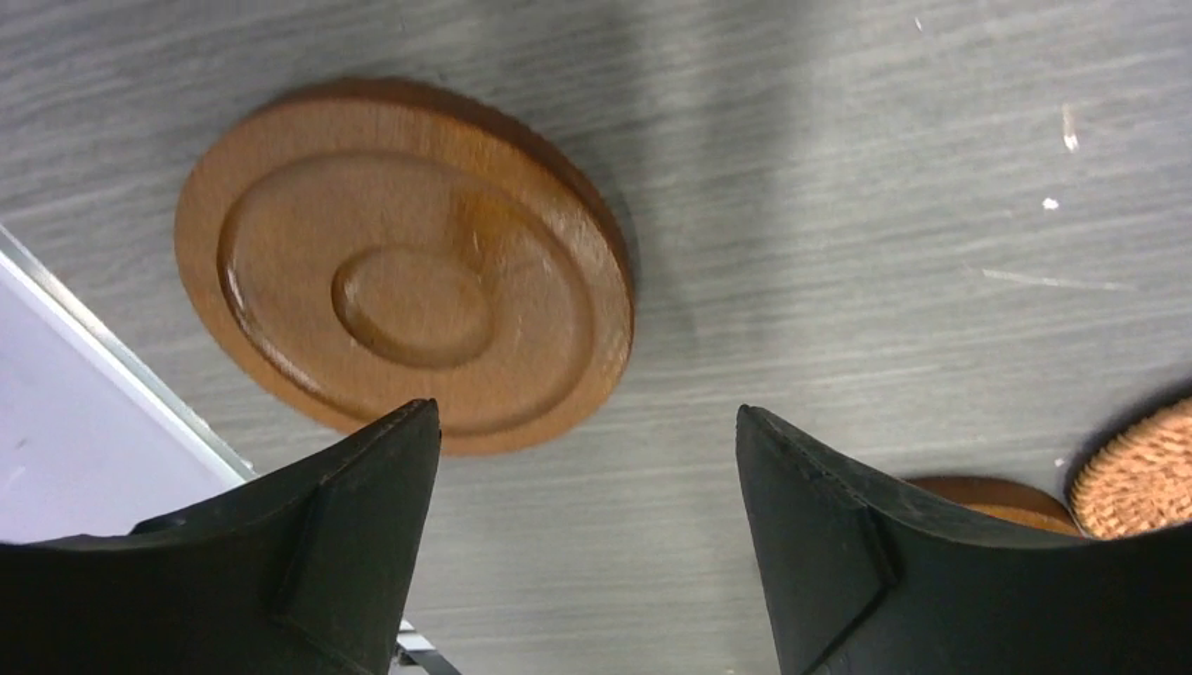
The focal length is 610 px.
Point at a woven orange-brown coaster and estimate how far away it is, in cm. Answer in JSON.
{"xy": [1132, 488], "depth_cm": 18.6}
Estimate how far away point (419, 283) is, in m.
0.147
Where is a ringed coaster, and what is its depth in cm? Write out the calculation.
Position in the image: (404, 256)
Endpoints: (176, 213), (633, 311)
Size in the image = √((633 - 176)² + (311 - 213)²) = 467 px
Real size ≈ 10.4 cm
Depth = focal length · real size / size in the image = 610 · 10.4 / 467 = 13.6 cm
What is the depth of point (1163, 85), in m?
0.113
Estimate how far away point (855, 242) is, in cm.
14.0
